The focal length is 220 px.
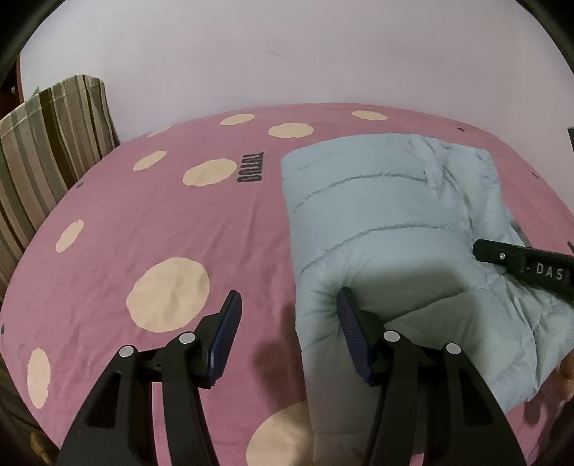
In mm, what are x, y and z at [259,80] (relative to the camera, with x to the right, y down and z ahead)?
(-100, -552, 609)

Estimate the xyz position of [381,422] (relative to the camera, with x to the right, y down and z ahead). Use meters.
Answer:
(0.024, 0.047, 0.039)

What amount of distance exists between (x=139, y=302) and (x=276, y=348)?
15.7 cm

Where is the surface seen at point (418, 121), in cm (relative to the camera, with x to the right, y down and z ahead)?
(39.3, -36.6, 51.9)

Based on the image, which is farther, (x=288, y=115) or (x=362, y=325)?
(x=288, y=115)

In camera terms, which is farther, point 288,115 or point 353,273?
point 288,115

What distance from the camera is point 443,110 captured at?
1.932 ft

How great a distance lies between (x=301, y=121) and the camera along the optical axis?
0.507 meters

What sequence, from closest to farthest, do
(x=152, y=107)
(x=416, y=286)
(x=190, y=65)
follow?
(x=416, y=286), (x=190, y=65), (x=152, y=107)

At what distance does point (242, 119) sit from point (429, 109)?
26.87 inches

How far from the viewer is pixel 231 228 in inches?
10.34

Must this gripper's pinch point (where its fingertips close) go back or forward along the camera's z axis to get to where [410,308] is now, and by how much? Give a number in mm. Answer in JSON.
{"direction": "back", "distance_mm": 26}

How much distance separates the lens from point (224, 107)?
681 mm

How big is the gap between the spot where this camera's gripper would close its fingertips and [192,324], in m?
0.107

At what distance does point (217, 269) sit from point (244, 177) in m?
0.180

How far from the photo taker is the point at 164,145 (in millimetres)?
537

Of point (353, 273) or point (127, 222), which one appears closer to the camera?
point (353, 273)

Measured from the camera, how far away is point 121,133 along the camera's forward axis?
724 millimetres

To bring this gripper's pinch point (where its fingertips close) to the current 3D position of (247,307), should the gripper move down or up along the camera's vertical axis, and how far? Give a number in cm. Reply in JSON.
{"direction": "down", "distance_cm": 2.3}

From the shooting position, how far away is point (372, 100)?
0.628 metres

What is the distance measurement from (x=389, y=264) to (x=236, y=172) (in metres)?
0.313

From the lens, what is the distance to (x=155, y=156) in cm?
48.4

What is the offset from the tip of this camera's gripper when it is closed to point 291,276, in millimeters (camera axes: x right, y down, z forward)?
(2, -2, 81)

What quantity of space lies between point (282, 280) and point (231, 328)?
0.115 m

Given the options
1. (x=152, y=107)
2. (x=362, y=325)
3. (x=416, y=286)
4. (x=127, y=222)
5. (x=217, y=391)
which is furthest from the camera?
(x=152, y=107)

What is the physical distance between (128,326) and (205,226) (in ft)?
0.511

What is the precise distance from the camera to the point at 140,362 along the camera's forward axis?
61 millimetres
